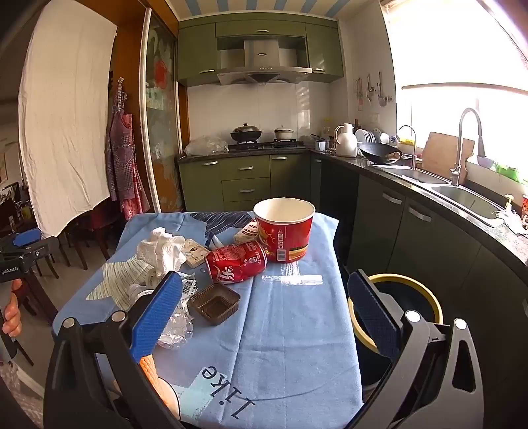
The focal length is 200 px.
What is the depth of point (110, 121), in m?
1.034
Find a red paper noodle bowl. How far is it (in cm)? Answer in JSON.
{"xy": [284, 228], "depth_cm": 38.1}
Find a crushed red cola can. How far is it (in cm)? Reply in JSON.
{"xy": [236, 266], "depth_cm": 35.8}
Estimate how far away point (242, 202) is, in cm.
199.3
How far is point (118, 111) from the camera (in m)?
1.014
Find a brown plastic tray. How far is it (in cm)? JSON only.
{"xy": [214, 302], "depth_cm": 31.8}
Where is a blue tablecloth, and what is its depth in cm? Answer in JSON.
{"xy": [290, 330], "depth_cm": 27.3}
